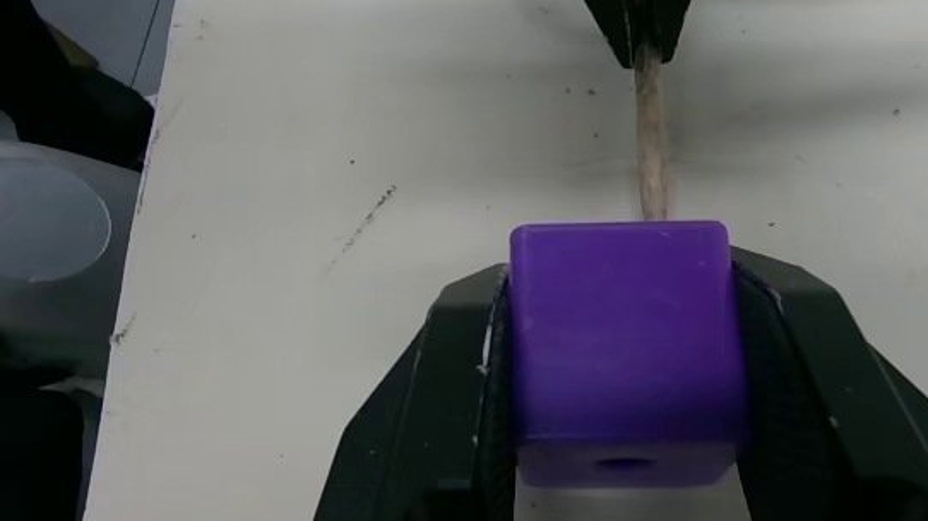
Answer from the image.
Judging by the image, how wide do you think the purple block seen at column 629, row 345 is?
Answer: roughly 1.1 in
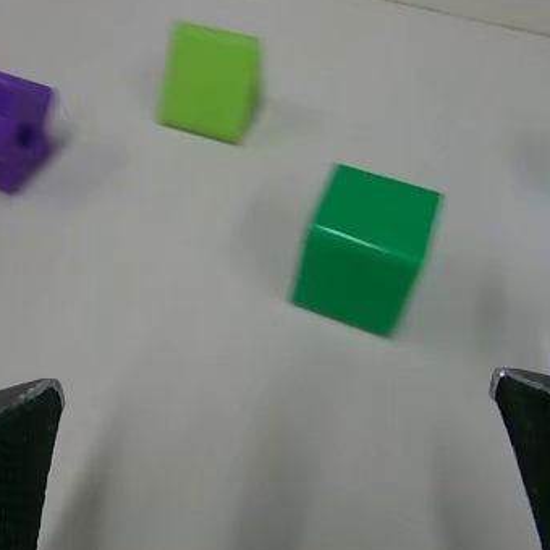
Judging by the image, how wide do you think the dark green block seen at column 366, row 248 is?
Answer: roughly 1.1 in
